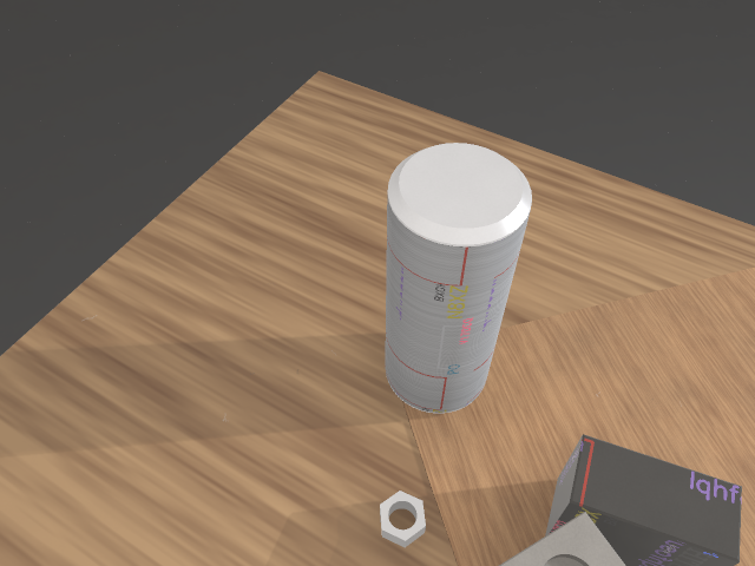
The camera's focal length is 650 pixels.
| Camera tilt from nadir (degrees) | 38 deg |
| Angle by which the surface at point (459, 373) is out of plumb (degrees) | 0 deg |
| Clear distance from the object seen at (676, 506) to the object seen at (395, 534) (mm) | 53 millimetres |
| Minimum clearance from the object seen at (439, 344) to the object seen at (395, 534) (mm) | 44 millimetres |
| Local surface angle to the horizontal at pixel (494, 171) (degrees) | 0 deg |
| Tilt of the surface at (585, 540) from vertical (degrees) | 90 deg |
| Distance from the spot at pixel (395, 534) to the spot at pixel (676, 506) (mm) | 114 millimetres |
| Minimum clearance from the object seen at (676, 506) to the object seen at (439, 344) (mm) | 53 millimetres |
